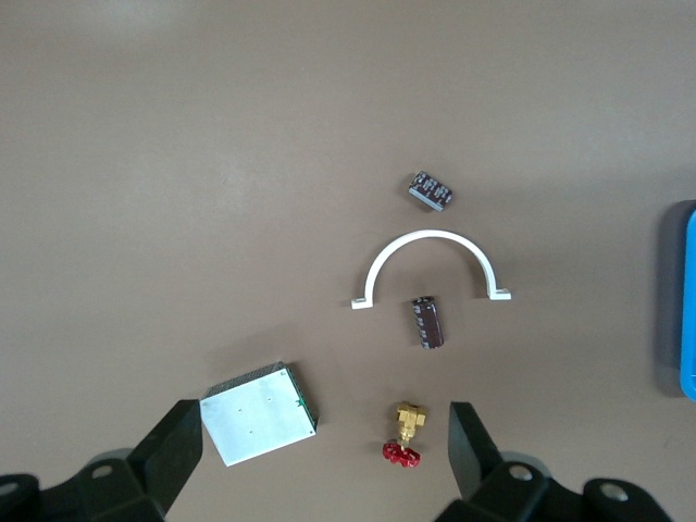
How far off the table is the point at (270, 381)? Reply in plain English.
Its height is 1.4 in.
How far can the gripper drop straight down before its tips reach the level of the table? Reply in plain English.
The tips are 15.1 in up.
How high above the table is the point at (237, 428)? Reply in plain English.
It's 1.5 in up.
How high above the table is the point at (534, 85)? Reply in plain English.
Its height is 0.0 in.
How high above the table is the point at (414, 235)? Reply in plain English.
It's 0.9 in up.
